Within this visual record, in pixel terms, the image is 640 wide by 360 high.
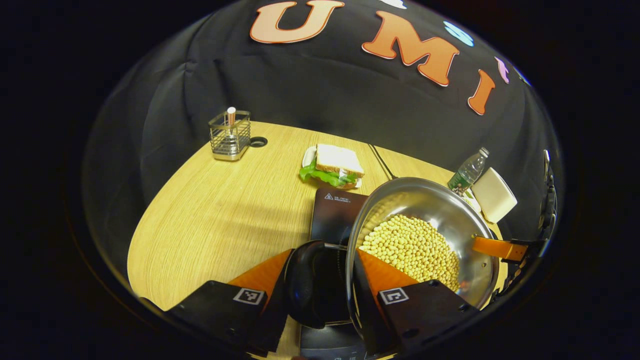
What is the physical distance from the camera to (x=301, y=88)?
467mm

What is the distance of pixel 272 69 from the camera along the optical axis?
40.7 cm

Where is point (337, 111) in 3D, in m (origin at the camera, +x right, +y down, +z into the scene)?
(0.064, -0.290, 0.526)

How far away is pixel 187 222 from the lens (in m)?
0.229

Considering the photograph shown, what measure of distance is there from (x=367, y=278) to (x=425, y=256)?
0.144 metres

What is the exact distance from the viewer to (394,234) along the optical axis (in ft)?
0.605

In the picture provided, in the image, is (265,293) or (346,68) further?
(346,68)

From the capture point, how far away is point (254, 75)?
1.393ft

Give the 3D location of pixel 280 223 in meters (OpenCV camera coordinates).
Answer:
(-0.074, 0.088, 0.289)

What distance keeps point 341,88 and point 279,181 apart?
1.332 feet

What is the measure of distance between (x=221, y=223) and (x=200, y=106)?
0.666 meters

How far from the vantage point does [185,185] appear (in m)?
0.292

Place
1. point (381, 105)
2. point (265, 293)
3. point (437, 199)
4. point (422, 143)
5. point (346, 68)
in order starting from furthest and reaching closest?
point (422, 143)
point (381, 105)
point (346, 68)
point (437, 199)
point (265, 293)

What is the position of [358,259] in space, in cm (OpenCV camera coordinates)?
(3.1, 6.9, 11.0)

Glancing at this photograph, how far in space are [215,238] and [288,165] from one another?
0.909ft

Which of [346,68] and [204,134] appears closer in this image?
[346,68]

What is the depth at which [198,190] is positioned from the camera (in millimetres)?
295

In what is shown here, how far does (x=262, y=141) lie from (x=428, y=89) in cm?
64.5

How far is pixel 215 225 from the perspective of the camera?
0.813 feet

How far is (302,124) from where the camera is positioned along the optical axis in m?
0.578

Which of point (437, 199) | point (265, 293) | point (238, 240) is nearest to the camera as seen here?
point (265, 293)

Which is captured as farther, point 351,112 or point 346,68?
point 351,112

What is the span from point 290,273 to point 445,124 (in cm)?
77.4
